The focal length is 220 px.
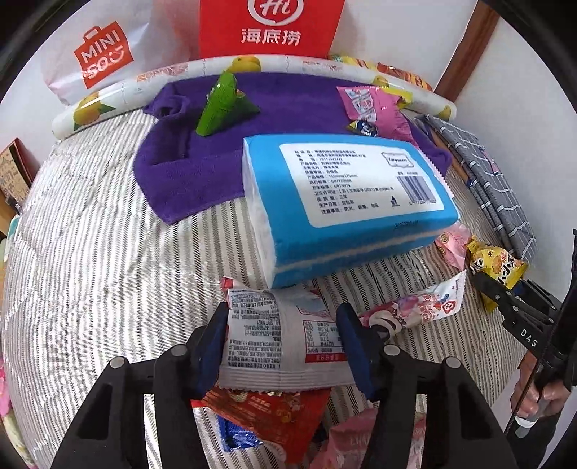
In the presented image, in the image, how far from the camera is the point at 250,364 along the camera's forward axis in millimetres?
87

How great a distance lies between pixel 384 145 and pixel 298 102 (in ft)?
0.590

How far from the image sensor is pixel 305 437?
7.8 centimetres

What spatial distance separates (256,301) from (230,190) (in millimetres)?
97

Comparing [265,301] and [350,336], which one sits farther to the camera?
[265,301]

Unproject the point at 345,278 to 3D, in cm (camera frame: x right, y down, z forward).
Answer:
(4.5, 2.1, 15.8)

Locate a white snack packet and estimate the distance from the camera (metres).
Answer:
(278, 343), 0.094 metres

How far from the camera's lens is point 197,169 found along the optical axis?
0.466ft

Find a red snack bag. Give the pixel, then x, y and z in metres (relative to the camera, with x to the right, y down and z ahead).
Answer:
[267, 415], at (-0.008, 0.075, 0.081)

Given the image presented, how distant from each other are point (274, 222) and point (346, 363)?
0.078 m

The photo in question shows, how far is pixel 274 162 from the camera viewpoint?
120mm

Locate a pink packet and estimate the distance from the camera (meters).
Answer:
(371,108), 0.209 meters

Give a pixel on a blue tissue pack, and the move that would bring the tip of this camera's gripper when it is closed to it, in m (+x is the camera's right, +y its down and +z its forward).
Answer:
[346, 202], offset (0.034, -0.060, -0.017)

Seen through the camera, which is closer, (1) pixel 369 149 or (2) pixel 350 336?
(2) pixel 350 336

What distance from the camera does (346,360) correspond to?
9.6cm

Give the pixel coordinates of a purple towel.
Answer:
[188,159]

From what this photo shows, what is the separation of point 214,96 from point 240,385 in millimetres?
230

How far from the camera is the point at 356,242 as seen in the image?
0.117m

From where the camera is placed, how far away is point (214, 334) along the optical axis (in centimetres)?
8.5

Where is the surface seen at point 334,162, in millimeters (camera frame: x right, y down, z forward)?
(31, -54, 127)

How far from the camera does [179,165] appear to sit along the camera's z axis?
0.451 ft

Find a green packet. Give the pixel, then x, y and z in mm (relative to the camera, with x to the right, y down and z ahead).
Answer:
(224, 105), at (-60, -144, 180)

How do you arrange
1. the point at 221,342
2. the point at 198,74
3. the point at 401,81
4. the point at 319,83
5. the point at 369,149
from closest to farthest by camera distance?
the point at 221,342 < the point at 369,149 < the point at 198,74 < the point at 319,83 < the point at 401,81
